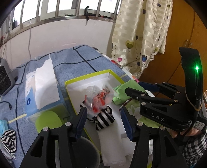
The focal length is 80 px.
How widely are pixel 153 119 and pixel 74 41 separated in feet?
1.934

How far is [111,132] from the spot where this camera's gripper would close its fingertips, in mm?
67

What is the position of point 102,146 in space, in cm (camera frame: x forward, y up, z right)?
(12.8, -11.7, -0.2)

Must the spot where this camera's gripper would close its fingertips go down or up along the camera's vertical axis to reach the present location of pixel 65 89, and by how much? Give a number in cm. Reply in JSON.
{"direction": "up", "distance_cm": 3.1}

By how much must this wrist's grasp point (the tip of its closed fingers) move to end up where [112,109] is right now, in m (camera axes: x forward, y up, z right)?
(0.061, -0.019, 0.023)

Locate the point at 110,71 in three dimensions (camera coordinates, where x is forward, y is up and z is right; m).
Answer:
(0.256, 0.053, 0.024)

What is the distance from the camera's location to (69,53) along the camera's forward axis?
354mm

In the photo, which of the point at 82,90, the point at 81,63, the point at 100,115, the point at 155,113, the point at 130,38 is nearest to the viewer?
the point at 155,113

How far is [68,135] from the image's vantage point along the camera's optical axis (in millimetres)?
61

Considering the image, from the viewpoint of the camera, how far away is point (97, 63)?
0.335m

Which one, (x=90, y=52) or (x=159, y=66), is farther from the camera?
(x=159, y=66)

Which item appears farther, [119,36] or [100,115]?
[119,36]

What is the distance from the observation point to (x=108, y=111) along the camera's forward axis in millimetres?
134

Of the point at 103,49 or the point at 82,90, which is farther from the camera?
the point at 103,49

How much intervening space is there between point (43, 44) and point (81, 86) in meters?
0.463

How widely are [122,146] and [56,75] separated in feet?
0.897

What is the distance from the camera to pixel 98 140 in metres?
0.137

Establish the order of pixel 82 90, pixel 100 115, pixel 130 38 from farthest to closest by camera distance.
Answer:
pixel 130 38, pixel 82 90, pixel 100 115

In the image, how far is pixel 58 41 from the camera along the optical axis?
0.406 meters

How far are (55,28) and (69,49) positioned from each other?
20.4 centimetres

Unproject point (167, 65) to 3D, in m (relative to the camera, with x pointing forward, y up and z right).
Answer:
(0.592, 0.234, 0.659)

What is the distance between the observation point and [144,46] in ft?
1.312

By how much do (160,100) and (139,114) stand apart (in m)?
0.068

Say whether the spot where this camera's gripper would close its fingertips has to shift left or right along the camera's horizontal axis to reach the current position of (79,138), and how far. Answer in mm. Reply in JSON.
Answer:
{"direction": "left", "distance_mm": 25}

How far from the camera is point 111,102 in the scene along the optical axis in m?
0.204

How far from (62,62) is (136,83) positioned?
287 millimetres

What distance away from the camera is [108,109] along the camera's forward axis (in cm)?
13.7
